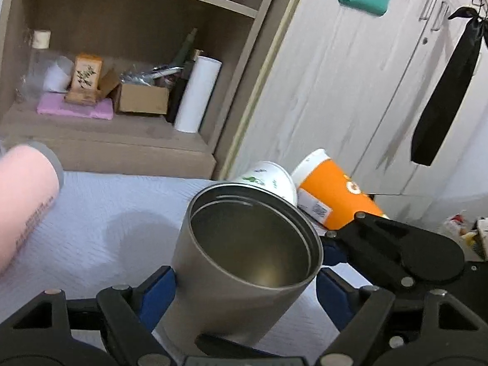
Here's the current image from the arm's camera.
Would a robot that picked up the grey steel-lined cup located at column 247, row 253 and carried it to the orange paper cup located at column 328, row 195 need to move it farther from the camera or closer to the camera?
Farther.
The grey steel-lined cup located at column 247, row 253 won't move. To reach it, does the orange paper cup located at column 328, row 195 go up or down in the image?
Down.
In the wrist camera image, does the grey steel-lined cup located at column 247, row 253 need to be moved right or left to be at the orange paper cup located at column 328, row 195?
Right.
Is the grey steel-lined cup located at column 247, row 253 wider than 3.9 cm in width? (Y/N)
Y.
